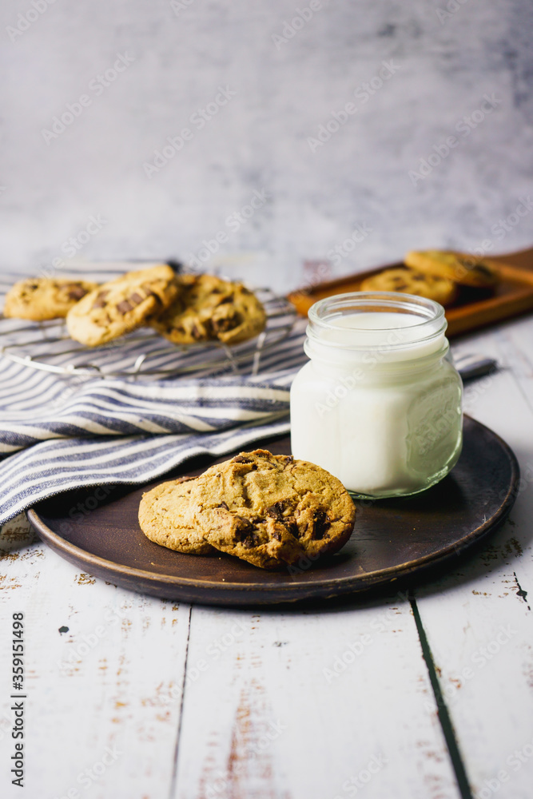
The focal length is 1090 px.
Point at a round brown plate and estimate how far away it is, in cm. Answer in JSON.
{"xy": [344, 573], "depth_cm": 47.1}
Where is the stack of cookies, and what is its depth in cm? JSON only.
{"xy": [142, 307], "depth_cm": 66.5}
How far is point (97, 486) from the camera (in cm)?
54.0
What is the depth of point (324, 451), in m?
0.526
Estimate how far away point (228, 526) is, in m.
0.471
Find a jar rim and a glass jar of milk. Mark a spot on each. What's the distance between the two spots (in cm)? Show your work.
Jar rim: pixel (377, 304), depth ≈ 56.7 cm
Glass jar of milk: pixel (377, 394), depth ≈ 51.1 cm
Gap in the image plane ≈ 4.7 cm
Depth gap = 56.7 - 51.1 = 5.6 cm
Total distance = √(gap in the image plane² + depth gap²) = √(4.7² + 5.6²) = 7.3 cm
